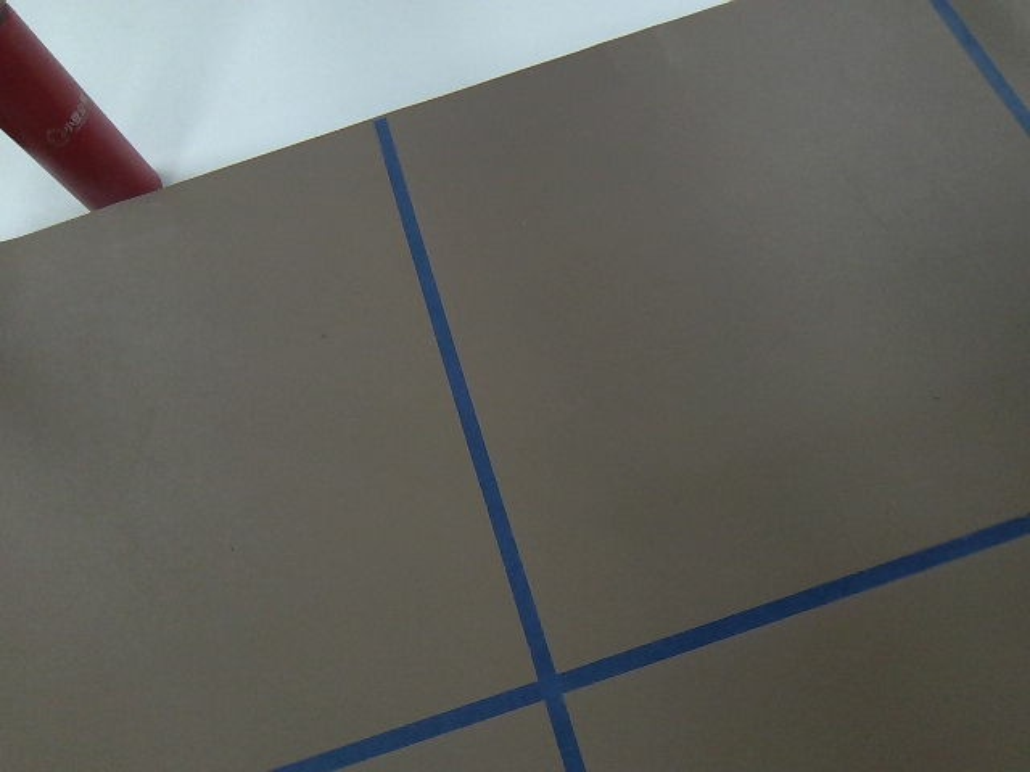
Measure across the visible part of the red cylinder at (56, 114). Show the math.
Actual size ~ 6.0 cm
Endpoints: (21, 146), (82, 92)
Apparent size = sqrt((82 - 21)**2 + (146 - 92)**2) = 81 px
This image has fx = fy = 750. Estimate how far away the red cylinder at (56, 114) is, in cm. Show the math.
Depth = focal length * actual size / apparent size = 750 * 6.0 / 81 = 55.6 cm
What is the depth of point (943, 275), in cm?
45.2
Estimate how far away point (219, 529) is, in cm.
44.7
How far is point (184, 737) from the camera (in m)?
0.41
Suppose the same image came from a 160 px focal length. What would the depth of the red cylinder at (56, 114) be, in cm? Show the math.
Depth = focal length * actual size / apparent size = 160 * 6.0 / 81 = 11.9 cm
